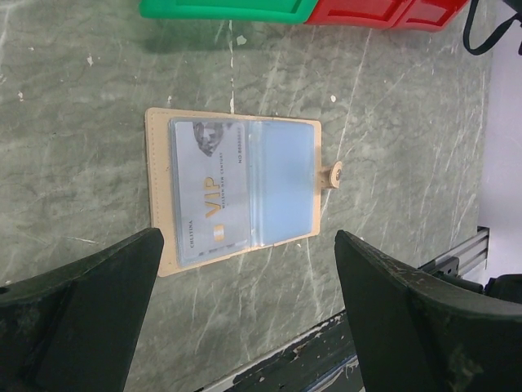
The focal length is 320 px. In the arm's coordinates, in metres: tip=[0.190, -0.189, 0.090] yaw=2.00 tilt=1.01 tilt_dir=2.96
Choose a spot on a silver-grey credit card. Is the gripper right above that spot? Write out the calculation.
Silver-grey credit card: at (213, 220)
Going straight down, the gripper lands at: (179, 217)
Offset right in the picture ≈ 0.026 m
Offset up in the picture ≈ -0.005 m
Picture right, in the arm's axes = (cos(yaw), sin(yaw)) = (cos(2.00), sin(2.00)) = (-0.416, 0.909)
Picture up, in the arm's axes = (-sin(yaw), cos(yaw)) = (-0.909, -0.416)
Move = offset right × picture right + offset up × picture up = 0.026 × (-0.416, 0.909) + (-0.005) × (-0.909, -0.416) = (-0.006, 0.026) m
New position = tip + move = (0.190, -0.189) + (-0.006, 0.026) = (0.184, -0.163) m
Length of the move = √((-0.006)² + 0.026²) = 0.027 m
Lined up (within 0.02 m)? 0.027 ≥ 0.02, so no
